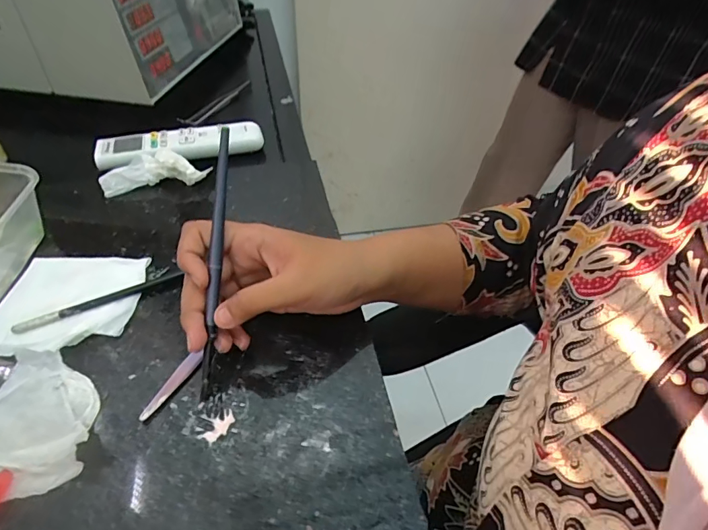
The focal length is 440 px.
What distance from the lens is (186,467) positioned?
0.807ft

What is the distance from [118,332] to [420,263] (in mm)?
218

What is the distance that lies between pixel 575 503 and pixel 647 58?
0.92 meters

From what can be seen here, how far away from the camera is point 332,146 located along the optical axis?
54.70 inches

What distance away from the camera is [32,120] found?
0.55 meters

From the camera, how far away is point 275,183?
0.45 meters

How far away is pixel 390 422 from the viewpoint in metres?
0.27

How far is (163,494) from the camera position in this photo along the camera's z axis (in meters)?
0.23

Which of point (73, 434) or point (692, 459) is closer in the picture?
point (692, 459)

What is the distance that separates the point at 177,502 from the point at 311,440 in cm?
7.6

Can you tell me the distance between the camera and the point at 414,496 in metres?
0.24

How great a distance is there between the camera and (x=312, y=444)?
25.7 cm

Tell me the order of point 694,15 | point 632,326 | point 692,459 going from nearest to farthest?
point 692,459
point 632,326
point 694,15

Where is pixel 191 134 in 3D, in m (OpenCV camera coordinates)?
(-0.184, -0.148, 0.504)

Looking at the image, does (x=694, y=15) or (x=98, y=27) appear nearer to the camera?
(x=98, y=27)

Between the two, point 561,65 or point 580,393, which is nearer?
point 580,393

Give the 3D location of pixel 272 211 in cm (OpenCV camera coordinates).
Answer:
(-7.6, -5.0, 41.6)

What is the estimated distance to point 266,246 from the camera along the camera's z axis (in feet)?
0.92

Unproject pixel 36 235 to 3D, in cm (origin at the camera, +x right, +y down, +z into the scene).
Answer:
(-26.2, -2.4, 36.6)

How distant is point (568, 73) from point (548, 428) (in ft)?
3.19

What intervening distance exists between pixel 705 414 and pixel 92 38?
0.62 meters

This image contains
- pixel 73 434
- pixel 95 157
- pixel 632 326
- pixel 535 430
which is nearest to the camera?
pixel 632 326

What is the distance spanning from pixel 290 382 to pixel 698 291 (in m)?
0.22
